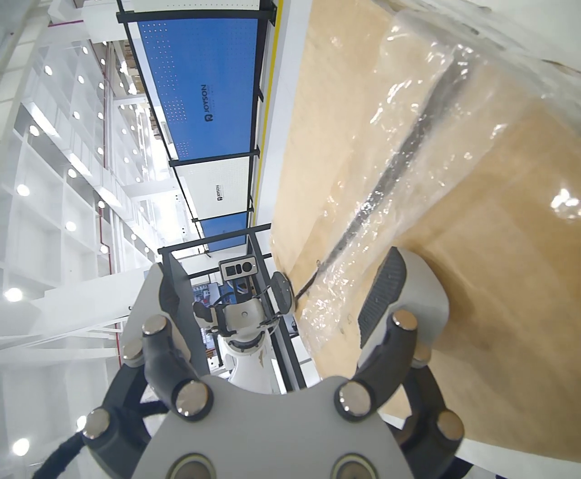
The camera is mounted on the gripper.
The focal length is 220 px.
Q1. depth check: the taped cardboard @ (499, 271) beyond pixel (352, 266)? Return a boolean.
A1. False

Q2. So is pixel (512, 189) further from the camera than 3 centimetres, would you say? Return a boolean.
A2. True

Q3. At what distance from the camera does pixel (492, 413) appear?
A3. Approximately 8.1 centimetres.

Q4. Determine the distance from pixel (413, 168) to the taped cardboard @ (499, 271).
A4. Approximately 4.9 centimetres.

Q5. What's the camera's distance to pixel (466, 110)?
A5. Approximately 6.6 centimetres.

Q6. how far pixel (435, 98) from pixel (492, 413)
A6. Approximately 12.5 centimetres.

